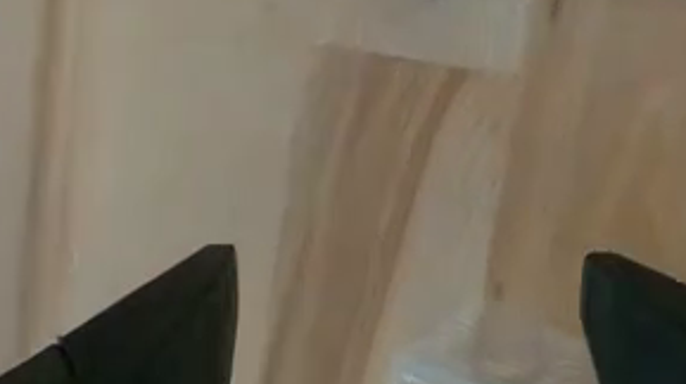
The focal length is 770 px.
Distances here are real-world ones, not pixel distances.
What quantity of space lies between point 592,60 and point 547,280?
46 millimetres

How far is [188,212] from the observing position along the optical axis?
16.6 cm

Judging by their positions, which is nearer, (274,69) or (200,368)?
(200,368)

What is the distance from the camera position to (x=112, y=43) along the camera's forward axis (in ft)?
0.530

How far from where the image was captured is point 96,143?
0.165m

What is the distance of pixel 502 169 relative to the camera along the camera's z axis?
0.514 ft

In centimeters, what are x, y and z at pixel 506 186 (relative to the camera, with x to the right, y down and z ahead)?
(3.3, -0.1, 15.7)

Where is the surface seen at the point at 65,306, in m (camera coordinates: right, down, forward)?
(-0.062, 0.025, 0.172)

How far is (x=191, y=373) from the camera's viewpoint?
0.085 metres

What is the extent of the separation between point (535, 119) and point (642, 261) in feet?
0.119

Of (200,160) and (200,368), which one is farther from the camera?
(200,160)

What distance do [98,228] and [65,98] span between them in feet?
0.096

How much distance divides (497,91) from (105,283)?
9.4 centimetres

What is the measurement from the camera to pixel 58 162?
0.548ft

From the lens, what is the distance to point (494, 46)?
0.153m

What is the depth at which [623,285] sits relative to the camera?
0.094 metres

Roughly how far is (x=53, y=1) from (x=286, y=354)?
9.1 cm

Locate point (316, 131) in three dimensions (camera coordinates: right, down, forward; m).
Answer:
(-0.005, -0.013, 0.160)

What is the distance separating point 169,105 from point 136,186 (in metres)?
0.019

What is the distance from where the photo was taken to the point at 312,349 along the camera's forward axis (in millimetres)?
167
